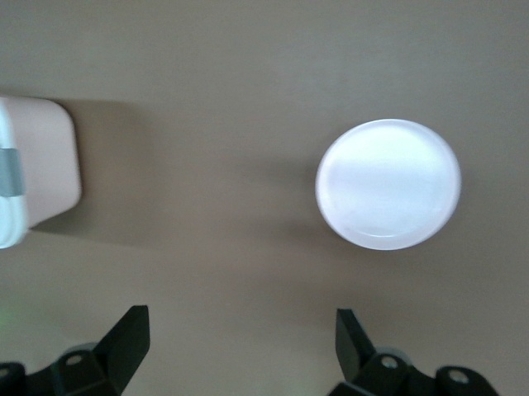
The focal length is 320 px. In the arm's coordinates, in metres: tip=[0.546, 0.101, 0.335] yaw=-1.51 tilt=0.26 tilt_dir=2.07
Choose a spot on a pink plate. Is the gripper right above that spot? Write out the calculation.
Pink plate: at (389, 182)
Where the gripper would land: (310, 189)
Offset right in the picture ~ 0.112 m
Offset up in the picture ~ 0.014 m
Picture right, in the arm's axes = (cos(yaw), sin(yaw)) = (cos(-1.51), sin(-1.51)) = (0.061, -0.998)
Picture up, in the arm's axes = (-sin(yaw), cos(yaw)) = (0.998, 0.061)
Move = offset right * picture right + offset up * picture up = 0.112 * (0.061, -0.998) + 0.014 * (0.998, 0.061) = (0.021, -0.111) m
Goal = tip + move = (0.546, 0.101) + (0.021, -0.111) = (0.567, -0.010) m
Length of the move = sqrt(0.021**2 + (-0.111)**2) = 0.113 m
Lined up (within 0.02 m)? 0.113 >= 0.02, so no
